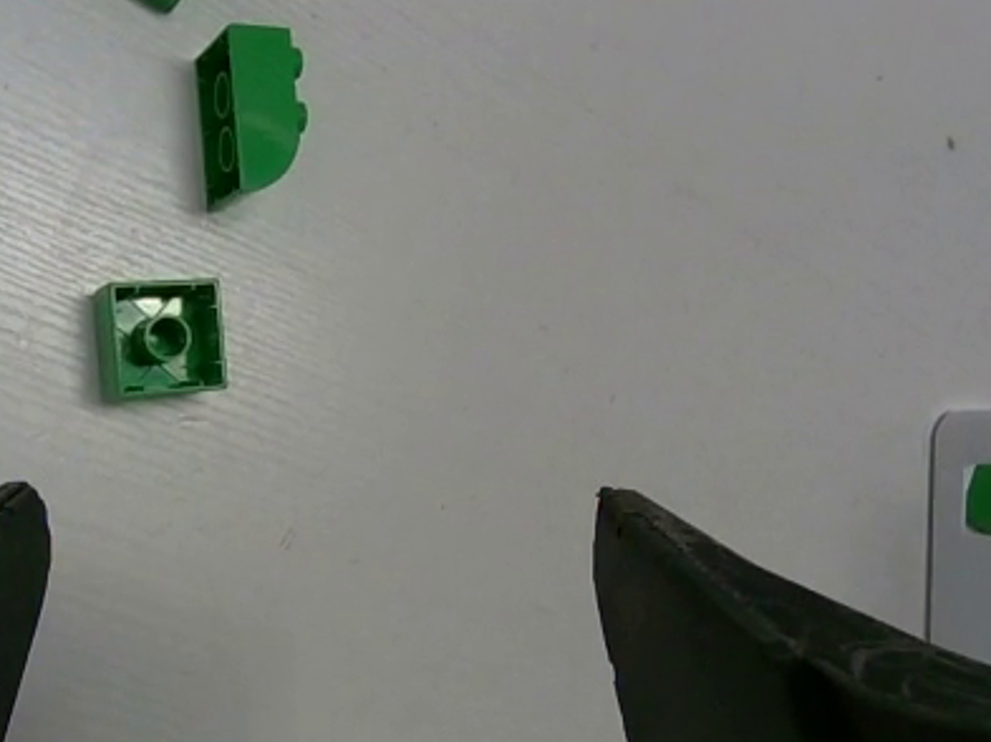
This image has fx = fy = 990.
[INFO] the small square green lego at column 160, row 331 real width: 1.3 in
